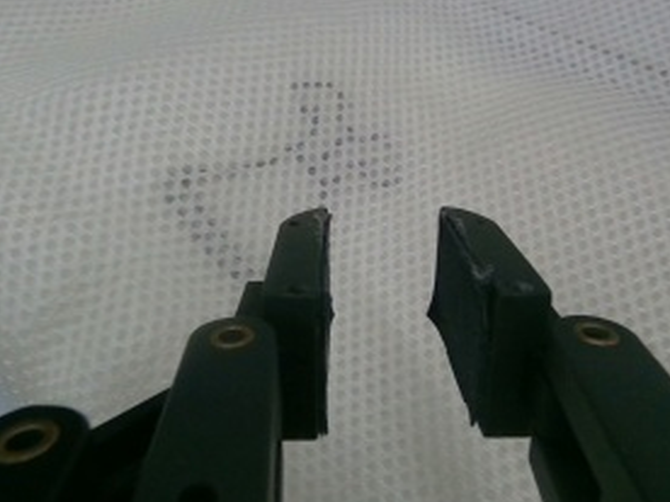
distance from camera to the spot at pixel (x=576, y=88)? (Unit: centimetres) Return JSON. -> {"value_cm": 22}
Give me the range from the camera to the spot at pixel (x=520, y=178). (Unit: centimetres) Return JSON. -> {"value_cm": 20}
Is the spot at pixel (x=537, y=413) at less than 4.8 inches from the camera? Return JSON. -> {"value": true}
